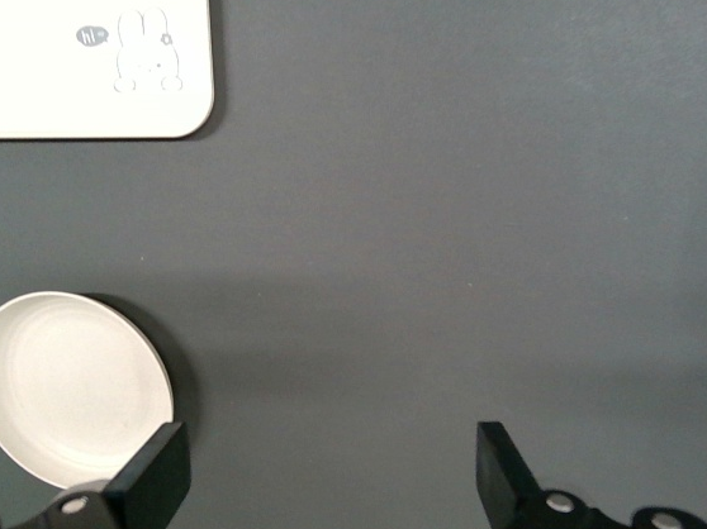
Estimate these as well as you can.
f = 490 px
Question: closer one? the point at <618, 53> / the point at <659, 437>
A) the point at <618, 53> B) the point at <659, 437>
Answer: A

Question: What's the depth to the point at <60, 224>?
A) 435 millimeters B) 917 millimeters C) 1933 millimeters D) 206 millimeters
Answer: A

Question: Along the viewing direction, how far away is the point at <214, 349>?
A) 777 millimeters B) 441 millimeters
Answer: B

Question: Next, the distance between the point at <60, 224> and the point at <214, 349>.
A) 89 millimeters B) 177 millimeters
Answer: B

